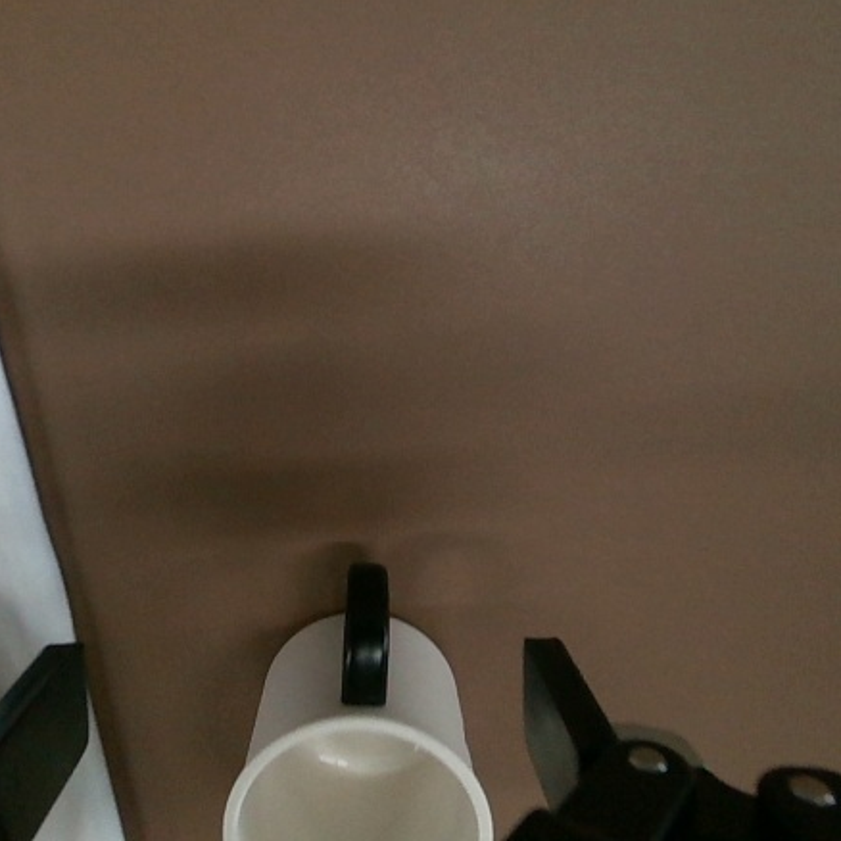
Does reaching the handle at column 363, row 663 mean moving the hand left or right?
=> Right, no doubt.
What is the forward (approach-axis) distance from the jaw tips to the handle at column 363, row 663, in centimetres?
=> Something like 9.8 centimetres.
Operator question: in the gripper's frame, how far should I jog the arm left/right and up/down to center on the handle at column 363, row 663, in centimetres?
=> Move the gripper 1.5 centimetres right and 5.3 centimetres down.
